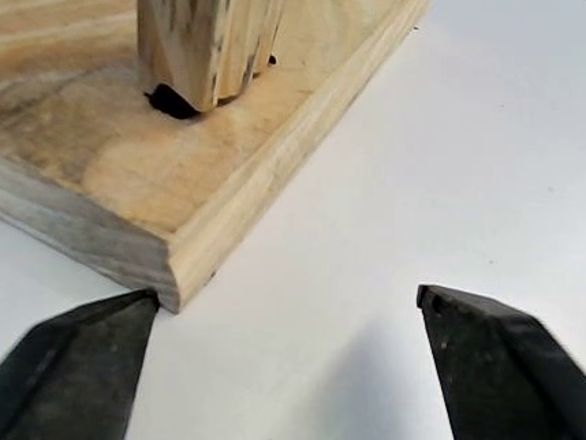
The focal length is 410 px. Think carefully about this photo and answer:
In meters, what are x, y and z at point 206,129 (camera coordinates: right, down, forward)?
(-0.023, -0.024, 0.114)

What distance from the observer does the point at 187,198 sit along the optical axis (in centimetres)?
9.6

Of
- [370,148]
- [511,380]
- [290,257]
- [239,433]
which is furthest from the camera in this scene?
[370,148]

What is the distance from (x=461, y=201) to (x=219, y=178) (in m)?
0.105

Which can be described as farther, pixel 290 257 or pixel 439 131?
pixel 439 131

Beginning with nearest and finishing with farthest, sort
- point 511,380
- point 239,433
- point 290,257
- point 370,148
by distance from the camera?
point 511,380
point 239,433
point 290,257
point 370,148

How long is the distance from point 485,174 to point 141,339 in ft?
0.511

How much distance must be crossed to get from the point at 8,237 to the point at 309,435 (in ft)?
0.303

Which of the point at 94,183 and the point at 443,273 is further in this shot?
the point at 443,273

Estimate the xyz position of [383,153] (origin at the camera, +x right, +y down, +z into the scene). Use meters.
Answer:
(0.038, -0.027, 0.174)

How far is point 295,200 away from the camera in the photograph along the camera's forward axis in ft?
0.472

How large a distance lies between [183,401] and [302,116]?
0.295ft

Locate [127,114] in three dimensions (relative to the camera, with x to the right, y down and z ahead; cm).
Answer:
(-4.3, -2.7, 11.2)

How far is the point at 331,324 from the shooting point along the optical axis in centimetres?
11.4

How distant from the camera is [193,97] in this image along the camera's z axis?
112mm

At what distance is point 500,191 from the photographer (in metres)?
0.174

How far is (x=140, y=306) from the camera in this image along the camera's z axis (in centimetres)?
8.4

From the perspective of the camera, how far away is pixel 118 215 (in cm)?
9.0

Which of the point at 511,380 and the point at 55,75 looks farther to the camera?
the point at 55,75

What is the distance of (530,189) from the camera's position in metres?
0.180

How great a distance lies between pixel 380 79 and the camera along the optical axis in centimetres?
21.7

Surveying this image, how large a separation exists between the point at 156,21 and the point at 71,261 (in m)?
0.064
